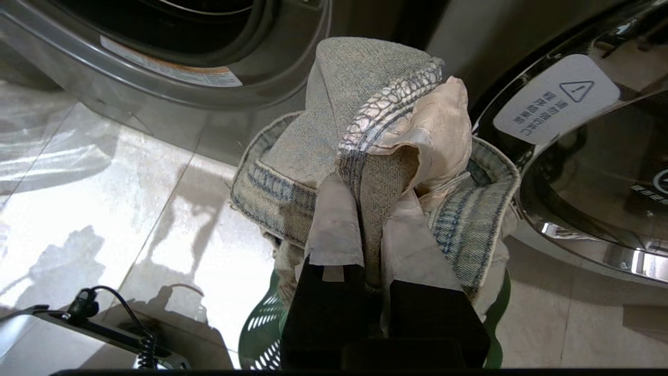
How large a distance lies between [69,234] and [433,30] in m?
0.888

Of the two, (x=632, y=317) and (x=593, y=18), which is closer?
(x=593, y=18)

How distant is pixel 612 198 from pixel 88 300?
762 mm

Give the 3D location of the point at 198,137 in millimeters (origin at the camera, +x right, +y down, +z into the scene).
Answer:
(-294, -110, 729)

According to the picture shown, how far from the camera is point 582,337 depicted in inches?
31.72

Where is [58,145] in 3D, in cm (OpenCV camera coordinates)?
(-69.0, -10.7, 83.4)

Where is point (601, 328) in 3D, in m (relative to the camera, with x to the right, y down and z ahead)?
(0.658, 0.345, 0.815)

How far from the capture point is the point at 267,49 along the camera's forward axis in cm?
44.2

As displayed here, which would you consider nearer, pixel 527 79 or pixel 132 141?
pixel 527 79

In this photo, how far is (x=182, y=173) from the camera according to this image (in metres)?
0.840

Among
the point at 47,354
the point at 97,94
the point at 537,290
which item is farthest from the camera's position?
the point at 537,290

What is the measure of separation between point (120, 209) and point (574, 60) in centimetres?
89.9

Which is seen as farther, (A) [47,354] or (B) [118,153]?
(B) [118,153]

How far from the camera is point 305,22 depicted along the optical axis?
0.377 meters

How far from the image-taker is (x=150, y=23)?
0.533 metres

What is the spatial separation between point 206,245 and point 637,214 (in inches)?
30.89

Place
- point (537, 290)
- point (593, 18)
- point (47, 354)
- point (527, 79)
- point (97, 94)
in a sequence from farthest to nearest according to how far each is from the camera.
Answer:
1. point (537, 290)
2. point (97, 94)
3. point (47, 354)
4. point (527, 79)
5. point (593, 18)

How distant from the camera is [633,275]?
1.544 ft

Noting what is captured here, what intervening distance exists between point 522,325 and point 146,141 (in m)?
1.038

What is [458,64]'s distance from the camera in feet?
0.970

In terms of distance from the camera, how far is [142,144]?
0.852 metres

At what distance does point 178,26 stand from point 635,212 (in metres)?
0.693

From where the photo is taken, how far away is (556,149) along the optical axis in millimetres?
339
